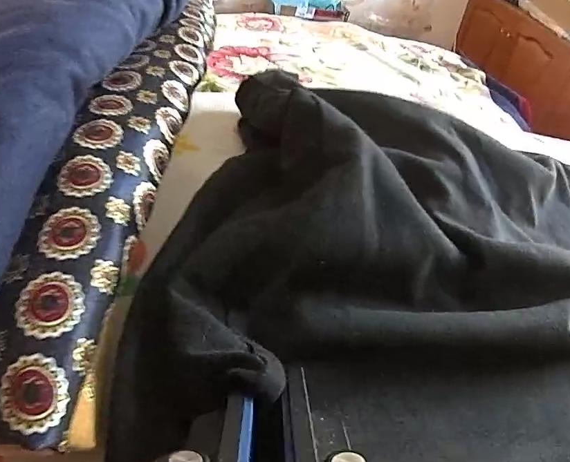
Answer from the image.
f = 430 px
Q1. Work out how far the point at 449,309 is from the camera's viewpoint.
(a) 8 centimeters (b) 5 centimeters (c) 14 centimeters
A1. c

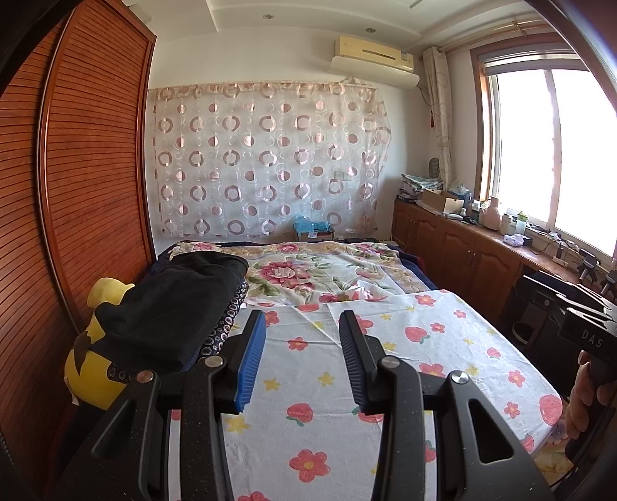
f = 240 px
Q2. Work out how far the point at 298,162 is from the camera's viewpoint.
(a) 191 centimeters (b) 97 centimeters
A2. a

